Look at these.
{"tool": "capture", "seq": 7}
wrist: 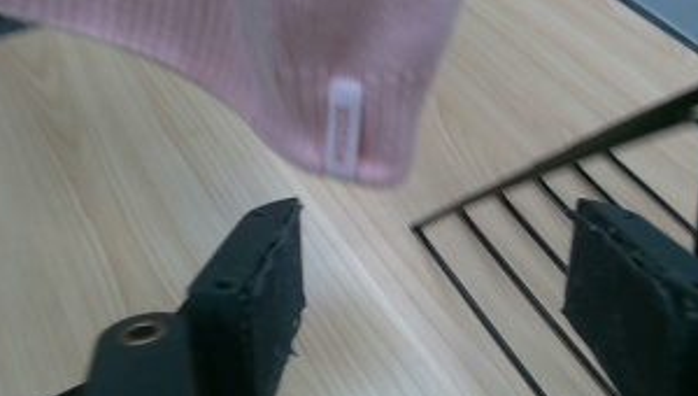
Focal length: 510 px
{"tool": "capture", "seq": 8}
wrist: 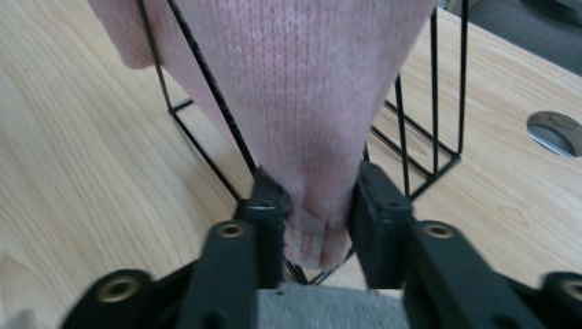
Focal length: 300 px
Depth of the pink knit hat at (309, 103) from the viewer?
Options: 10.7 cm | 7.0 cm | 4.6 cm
7.0 cm
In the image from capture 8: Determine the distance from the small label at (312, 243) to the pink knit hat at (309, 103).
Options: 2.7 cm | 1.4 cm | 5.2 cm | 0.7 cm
5.2 cm
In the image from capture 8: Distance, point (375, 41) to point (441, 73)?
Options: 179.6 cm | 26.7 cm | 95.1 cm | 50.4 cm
26.7 cm
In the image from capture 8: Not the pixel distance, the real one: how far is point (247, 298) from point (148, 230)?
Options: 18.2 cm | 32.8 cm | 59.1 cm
18.2 cm
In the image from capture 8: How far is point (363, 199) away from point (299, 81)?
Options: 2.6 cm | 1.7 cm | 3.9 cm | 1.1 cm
3.9 cm
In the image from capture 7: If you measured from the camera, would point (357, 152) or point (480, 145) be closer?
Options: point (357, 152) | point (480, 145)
point (357, 152)
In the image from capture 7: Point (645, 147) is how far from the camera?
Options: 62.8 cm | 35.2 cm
35.2 cm
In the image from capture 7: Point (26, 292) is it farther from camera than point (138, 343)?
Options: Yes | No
Yes
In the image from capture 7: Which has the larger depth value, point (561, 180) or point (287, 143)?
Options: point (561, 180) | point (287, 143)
point (561, 180)
